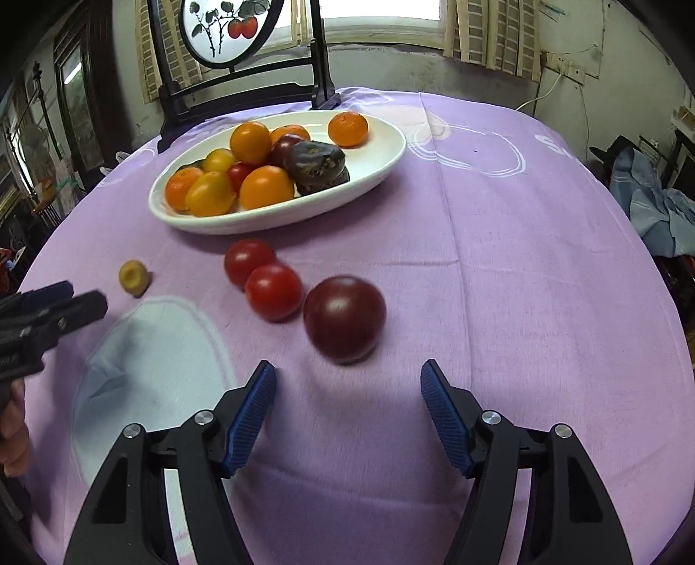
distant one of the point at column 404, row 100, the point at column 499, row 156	the point at column 404, row 100
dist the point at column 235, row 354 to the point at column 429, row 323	106 millimetres
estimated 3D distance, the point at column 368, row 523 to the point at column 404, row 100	534 millimetres
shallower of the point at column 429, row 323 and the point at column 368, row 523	the point at column 368, row 523
